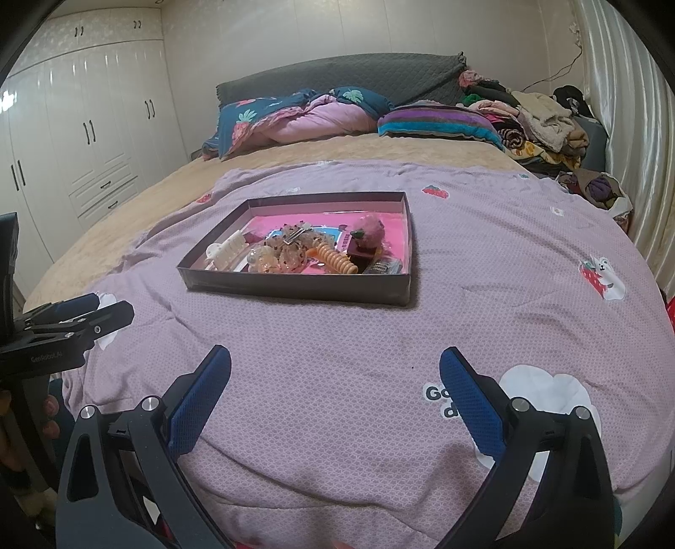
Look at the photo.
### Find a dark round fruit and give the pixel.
Not visible.

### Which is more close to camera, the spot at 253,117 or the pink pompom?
The pink pompom.

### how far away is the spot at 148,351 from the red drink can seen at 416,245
Not in view.

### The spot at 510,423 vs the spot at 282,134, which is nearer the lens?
The spot at 510,423.

